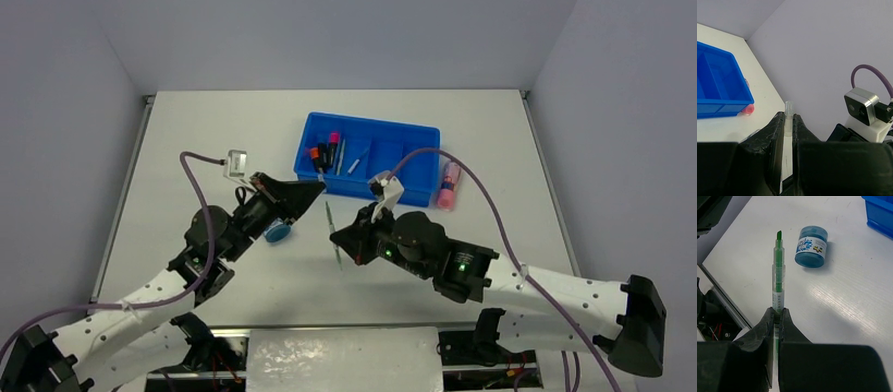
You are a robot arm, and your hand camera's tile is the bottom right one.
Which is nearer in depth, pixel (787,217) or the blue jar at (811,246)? blue jar at (811,246)
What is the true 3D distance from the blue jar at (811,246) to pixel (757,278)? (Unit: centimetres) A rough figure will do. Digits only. 19
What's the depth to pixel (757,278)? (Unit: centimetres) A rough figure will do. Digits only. 46
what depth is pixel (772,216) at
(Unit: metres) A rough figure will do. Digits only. 0.52
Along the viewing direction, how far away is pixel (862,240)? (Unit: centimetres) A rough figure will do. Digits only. 37
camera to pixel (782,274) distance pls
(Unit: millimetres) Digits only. 128
